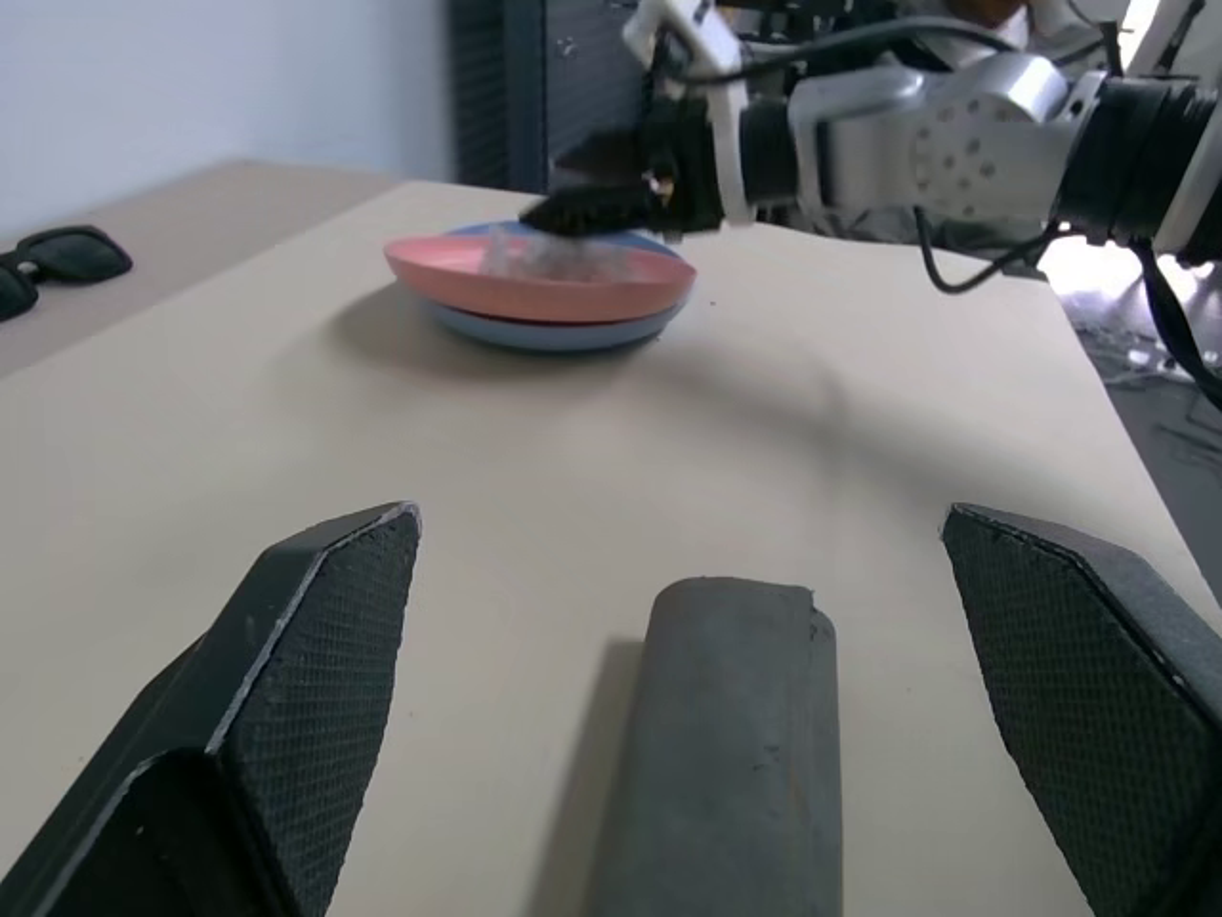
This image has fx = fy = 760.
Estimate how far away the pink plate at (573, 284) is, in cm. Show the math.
Real size ~ 16.8 cm
Edges: (394, 270), (685, 293)
Size in pixels = sqrt((685 - 394)**2 + (293 - 270)**2) = 292 px
Depth = focal length * real size / size in pixels = 760 * 16.8 / 292 = 43.7 cm
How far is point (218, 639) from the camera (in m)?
0.065
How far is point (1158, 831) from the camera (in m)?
0.062
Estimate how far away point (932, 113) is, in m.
0.328
